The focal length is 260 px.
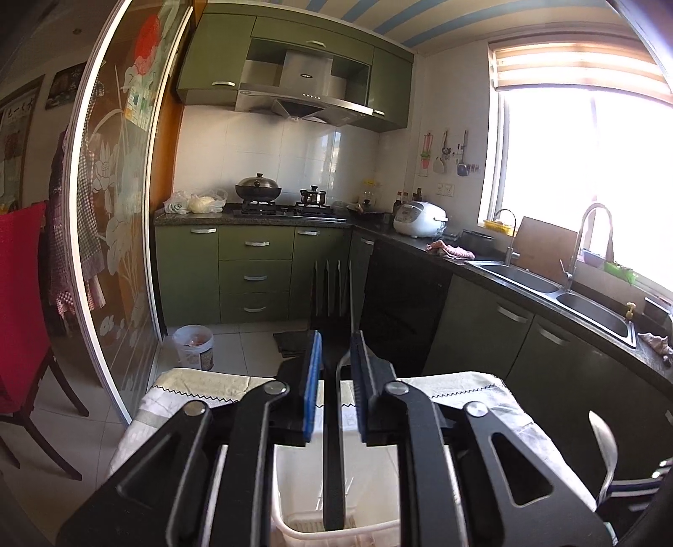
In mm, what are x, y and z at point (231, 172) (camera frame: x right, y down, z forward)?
(-779, -785, 1757)

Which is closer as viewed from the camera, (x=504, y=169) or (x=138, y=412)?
(x=138, y=412)

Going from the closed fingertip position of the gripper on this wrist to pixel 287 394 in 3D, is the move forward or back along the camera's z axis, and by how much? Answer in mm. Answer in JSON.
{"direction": "back", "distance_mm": 53}

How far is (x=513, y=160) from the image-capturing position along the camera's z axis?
3.990 ft

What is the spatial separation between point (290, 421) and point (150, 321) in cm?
155.3

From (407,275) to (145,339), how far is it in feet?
4.579

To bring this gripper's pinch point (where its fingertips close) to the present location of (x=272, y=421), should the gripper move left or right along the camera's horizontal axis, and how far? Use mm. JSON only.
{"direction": "left", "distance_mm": 19}

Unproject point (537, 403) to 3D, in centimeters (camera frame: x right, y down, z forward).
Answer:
(67.3, 42.3, 57.7)

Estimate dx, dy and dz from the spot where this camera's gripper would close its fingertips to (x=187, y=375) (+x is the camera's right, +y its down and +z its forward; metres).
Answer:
(-0.227, 0.119, 0.204)

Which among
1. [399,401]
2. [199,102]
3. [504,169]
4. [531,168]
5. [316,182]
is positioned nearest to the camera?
[399,401]

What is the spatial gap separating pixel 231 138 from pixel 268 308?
4.292ft

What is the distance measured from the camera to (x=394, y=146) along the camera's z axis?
1.984 meters

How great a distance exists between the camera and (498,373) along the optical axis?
75.5 centimetres

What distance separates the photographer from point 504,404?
1.090ft

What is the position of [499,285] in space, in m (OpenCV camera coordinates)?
(0.575, 0.035, 0.767)

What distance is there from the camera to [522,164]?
3.817 feet

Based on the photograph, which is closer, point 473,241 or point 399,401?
point 399,401

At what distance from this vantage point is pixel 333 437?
0.088 metres

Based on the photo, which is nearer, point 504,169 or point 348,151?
point 504,169

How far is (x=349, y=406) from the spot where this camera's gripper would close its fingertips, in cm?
25.2

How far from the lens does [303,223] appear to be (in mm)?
1582

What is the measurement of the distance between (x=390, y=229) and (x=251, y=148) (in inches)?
47.88

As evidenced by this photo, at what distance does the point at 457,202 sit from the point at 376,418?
1.759 metres

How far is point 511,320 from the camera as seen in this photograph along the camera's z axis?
0.720 m

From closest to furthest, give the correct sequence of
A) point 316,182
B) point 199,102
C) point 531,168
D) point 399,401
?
point 399,401
point 531,168
point 199,102
point 316,182

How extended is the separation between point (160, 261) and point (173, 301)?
27.0 centimetres

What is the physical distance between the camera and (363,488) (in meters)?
0.211
